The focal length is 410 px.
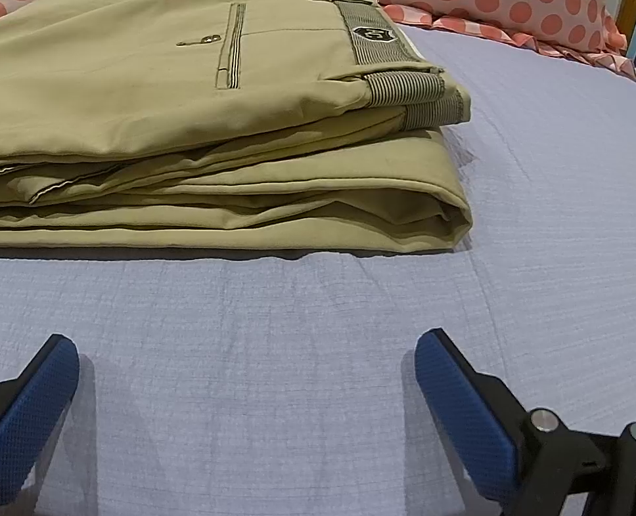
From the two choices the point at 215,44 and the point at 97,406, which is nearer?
the point at 97,406

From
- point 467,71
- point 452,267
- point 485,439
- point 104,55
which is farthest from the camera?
point 467,71

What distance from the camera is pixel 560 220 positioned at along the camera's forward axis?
0.571ft

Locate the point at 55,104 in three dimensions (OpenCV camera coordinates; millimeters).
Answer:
(-116, -68, 144)

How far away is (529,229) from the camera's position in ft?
0.546

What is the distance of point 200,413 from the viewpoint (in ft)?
0.340

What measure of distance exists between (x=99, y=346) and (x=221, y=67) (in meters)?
0.137

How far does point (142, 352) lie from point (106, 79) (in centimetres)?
13.2

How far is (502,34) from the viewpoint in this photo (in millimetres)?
341

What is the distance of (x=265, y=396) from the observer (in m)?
0.110

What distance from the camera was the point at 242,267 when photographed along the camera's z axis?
137 mm

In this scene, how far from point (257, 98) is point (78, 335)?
10.2 cm

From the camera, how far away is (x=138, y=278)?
0.129m

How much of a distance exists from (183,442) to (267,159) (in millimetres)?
101

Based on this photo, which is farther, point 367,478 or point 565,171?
point 565,171

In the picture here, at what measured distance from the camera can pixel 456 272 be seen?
0.480 ft

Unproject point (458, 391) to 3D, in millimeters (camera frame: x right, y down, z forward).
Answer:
(34, 32, 90)

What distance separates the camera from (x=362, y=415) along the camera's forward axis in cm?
11.0

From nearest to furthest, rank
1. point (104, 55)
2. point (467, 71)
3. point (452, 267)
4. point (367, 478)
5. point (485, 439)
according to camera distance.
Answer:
point (485, 439) < point (367, 478) < point (452, 267) < point (104, 55) < point (467, 71)

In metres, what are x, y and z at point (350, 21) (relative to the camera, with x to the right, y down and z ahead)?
(0.024, -0.140, 0.215)

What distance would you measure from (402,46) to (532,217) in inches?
4.31

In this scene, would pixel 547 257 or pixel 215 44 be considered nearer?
pixel 547 257

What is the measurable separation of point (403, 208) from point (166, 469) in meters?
0.119
